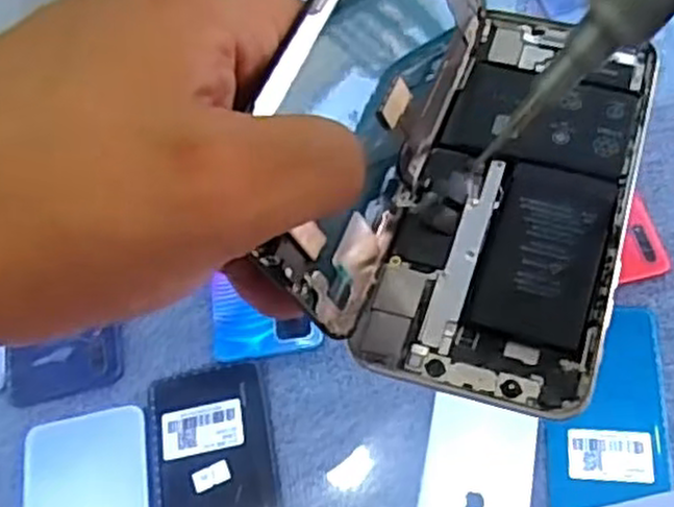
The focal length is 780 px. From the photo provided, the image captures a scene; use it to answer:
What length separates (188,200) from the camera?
14.8 centimetres

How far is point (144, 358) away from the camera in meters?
0.539

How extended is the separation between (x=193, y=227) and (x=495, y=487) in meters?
0.366

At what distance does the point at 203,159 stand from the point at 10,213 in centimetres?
3.6

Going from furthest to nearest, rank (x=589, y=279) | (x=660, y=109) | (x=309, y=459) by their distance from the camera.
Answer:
(x=660, y=109) → (x=309, y=459) → (x=589, y=279)

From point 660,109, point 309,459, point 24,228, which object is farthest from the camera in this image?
point 660,109

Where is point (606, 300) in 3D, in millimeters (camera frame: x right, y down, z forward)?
(77, 14, 216)

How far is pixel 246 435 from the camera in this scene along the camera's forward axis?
493 mm

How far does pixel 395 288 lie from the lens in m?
0.227

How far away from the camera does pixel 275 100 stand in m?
0.191

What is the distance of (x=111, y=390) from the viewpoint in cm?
53.1

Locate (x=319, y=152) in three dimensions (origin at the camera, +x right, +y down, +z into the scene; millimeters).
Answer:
(-3, -21, 164)

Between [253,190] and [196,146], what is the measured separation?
0.013m

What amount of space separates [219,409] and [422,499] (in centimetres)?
14.0

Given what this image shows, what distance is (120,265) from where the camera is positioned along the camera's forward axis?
15.0cm

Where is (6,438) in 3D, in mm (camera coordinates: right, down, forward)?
(-208, 119, 522)

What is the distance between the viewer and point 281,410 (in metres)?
0.505

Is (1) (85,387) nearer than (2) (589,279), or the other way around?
(2) (589,279)

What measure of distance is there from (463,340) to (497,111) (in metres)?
0.082

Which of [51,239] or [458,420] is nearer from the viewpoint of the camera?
[51,239]

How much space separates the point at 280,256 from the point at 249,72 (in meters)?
0.044

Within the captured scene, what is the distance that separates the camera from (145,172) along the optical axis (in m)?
0.146

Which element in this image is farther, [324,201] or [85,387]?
[85,387]
